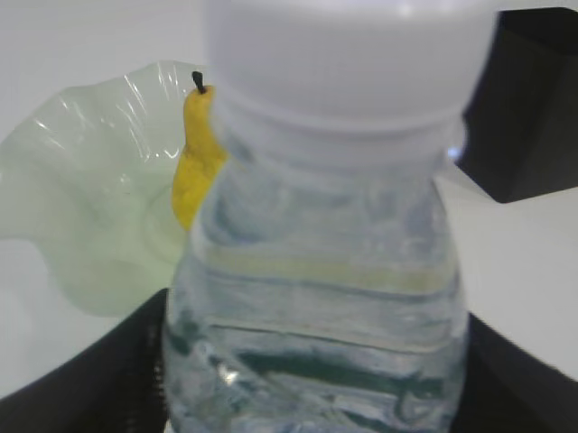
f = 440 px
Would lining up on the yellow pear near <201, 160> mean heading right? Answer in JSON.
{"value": false}
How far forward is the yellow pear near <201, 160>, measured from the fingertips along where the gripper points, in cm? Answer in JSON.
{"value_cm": 11.3}
